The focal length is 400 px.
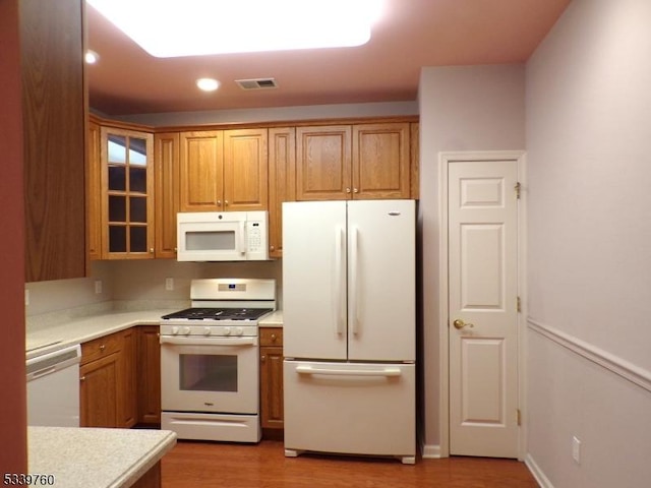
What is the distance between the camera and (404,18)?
2141 millimetres

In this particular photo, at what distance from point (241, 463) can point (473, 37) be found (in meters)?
3.08

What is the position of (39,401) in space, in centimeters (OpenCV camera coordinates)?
(-152, 83, 212)

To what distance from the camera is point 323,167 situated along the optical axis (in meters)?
3.19

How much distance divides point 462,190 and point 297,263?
4.07ft

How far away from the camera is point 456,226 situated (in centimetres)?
275

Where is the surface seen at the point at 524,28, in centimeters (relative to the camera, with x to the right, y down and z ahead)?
(112, -121, 225)

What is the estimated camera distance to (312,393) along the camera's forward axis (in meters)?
2.75

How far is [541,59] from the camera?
2.40 meters

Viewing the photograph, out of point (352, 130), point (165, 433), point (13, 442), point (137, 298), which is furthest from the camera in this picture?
point (137, 298)

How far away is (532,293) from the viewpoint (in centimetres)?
255

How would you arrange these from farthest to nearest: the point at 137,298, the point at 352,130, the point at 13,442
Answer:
1. the point at 137,298
2. the point at 352,130
3. the point at 13,442

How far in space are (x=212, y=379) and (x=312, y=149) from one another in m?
1.94

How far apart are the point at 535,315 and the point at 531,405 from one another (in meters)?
0.59

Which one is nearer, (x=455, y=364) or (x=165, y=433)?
(x=165, y=433)

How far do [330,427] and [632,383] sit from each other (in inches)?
71.5

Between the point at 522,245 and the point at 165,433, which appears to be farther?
the point at 522,245

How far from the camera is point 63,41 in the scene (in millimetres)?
827

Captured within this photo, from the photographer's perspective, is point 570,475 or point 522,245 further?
point 522,245

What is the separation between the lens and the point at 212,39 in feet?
7.58

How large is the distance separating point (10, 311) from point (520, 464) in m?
3.02

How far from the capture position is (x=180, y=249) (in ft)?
10.7

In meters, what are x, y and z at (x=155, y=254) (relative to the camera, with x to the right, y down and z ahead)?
(-1.43, 0.09, 3.35)
